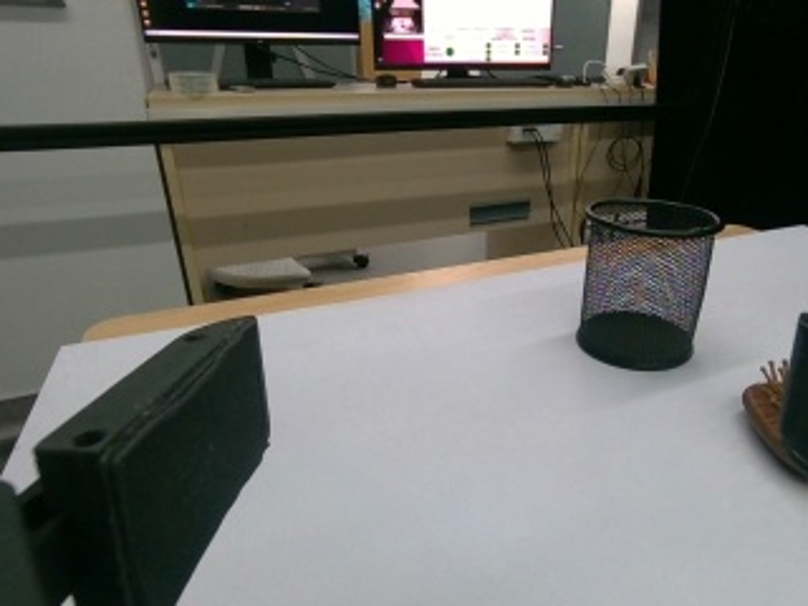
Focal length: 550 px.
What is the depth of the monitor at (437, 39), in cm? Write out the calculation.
True size ≈ 59.0 cm
Opposite edges: (374, 39), (551, 39)
Apparent size = 551 - 374 = 177 px
Depth = focal length * true size / apparent size = 550 * 59.0 / 177 = 183.3 cm
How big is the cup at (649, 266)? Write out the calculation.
True size ≈ 12.6 cm
Opposite edges: (641, 370), (655, 201)
Apparent size = sqrt((655 - 641)^2 + (370 - 201)^2) = 170 px
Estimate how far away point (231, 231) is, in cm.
141.3
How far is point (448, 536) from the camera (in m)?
0.240
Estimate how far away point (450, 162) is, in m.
1.582
